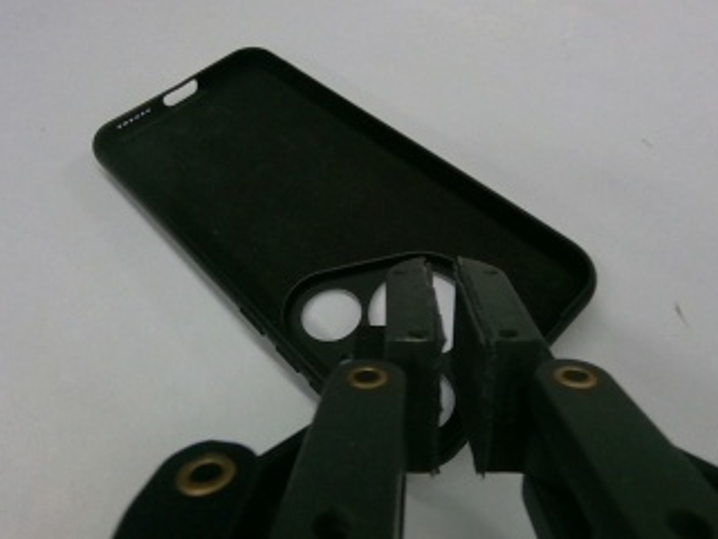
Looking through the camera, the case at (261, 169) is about 0.17 meters away.
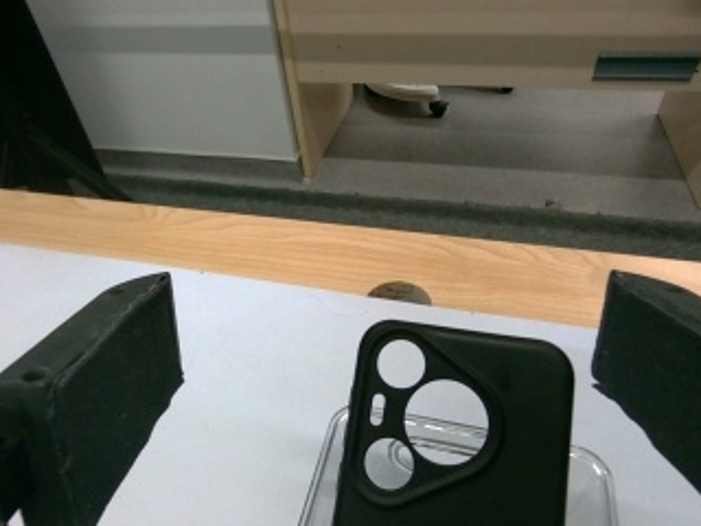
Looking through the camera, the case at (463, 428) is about 0.18 meters away.
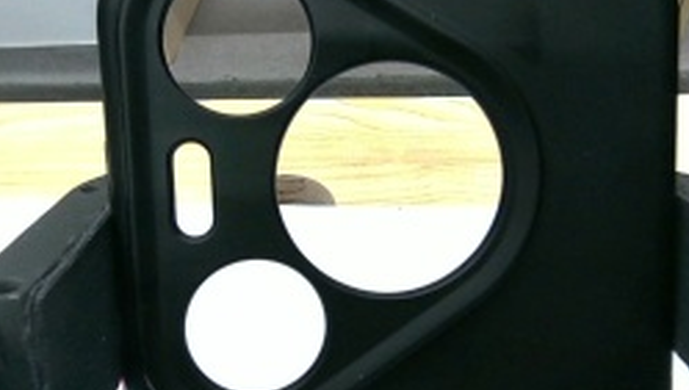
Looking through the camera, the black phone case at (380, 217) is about 0.24 meters away.
